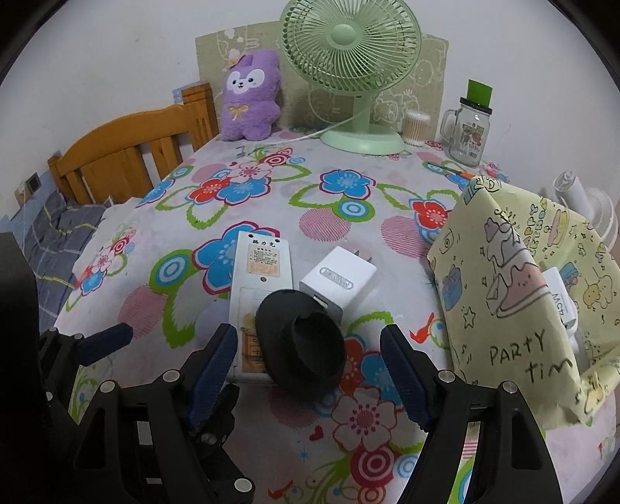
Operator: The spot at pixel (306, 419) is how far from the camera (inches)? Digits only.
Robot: 4.8
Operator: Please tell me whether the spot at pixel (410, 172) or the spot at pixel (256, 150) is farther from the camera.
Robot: spot at pixel (256, 150)
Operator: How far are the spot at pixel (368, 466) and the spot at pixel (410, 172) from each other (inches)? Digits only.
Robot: 15.0
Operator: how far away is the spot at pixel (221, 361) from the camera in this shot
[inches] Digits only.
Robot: 3.6
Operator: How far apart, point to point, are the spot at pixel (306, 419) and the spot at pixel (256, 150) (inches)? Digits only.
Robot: 16.8
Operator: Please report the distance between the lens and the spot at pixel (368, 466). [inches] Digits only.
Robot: 3.9
